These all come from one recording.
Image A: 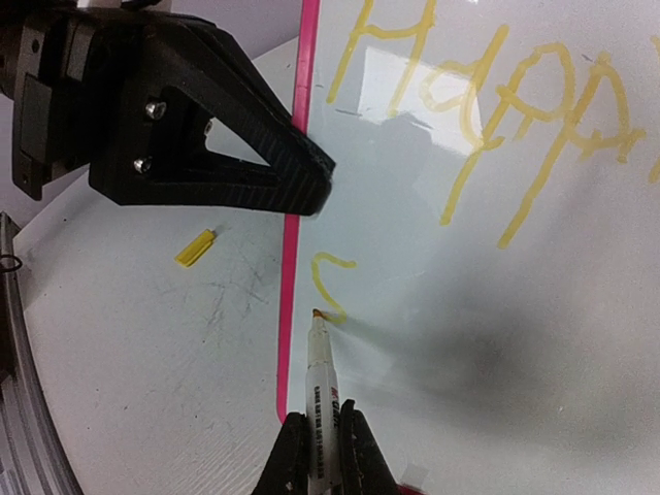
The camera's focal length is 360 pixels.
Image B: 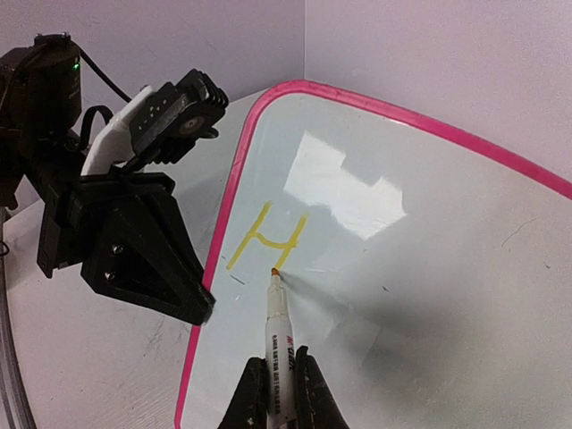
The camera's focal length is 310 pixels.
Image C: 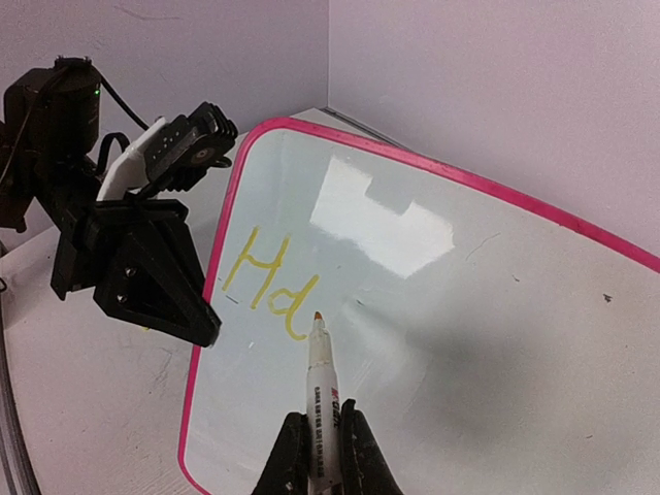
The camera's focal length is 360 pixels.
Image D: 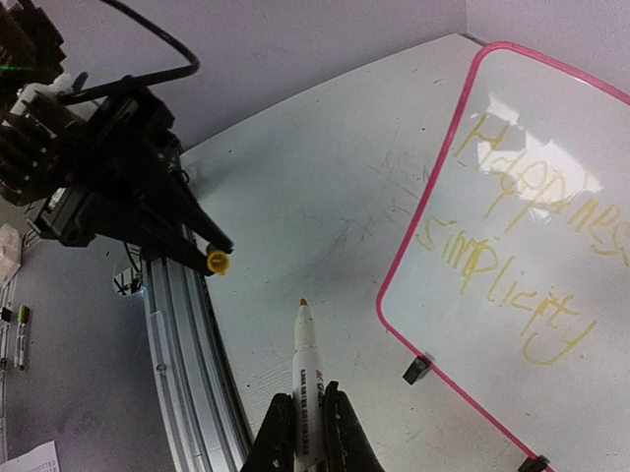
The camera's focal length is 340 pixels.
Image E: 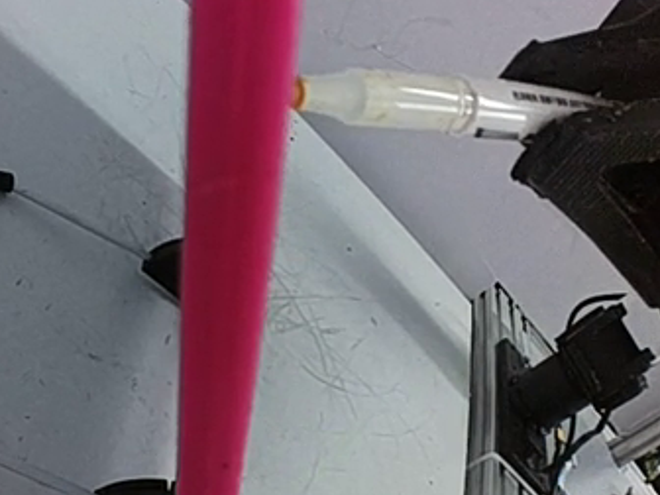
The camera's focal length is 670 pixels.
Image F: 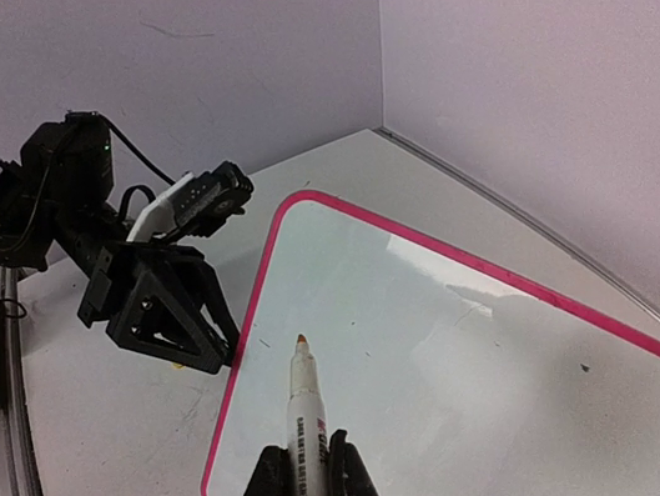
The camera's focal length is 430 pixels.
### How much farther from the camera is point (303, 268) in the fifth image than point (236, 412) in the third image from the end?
17.5 cm

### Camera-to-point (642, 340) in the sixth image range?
15.1 cm

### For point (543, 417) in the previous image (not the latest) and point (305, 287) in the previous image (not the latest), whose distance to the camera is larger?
point (543, 417) in the previous image (not the latest)

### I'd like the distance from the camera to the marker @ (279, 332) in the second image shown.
10.4 cm

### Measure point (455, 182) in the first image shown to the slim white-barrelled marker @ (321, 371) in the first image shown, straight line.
7.0 cm

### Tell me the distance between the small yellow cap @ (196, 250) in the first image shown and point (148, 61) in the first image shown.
23.8 cm

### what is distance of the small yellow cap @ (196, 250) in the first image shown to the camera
31.3 cm

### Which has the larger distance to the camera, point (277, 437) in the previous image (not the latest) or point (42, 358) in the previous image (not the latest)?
point (277, 437) in the previous image (not the latest)

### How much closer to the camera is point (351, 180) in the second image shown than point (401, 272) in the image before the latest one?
54.9 cm

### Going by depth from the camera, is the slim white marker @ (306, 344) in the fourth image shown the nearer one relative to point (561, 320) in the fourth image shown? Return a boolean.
true

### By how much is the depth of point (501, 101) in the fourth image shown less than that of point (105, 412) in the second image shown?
5.1 cm

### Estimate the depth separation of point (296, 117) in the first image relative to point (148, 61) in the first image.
2.4 cm

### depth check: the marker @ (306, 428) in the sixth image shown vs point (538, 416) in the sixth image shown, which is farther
point (538, 416) in the sixth image shown

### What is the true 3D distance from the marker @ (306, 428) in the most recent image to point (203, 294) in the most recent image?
21.8 cm

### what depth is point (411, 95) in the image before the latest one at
9.5 cm

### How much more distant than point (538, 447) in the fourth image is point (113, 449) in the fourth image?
12.7 cm

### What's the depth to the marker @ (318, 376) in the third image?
10.6 cm

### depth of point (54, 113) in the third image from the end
7.9 cm

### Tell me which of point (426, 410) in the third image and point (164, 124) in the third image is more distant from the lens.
point (164, 124) in the third image

